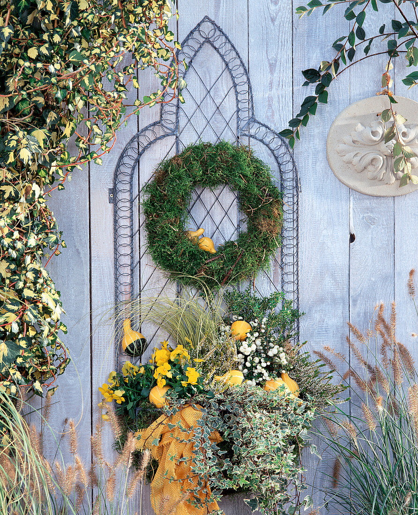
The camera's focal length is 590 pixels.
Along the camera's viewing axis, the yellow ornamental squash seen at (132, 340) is 1.29 metres out.
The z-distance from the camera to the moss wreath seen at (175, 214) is 1.30 metres.
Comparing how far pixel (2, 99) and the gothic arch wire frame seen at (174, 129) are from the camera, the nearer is pixel (2, 99).
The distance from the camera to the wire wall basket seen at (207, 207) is 1.35 metres.
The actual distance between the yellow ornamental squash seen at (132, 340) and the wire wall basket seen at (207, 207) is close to 0.34 metres.
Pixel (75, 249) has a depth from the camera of 1.34 metres.
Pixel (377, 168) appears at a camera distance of 1.34 metres.
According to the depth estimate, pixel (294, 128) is 1.36 metres from the camera.
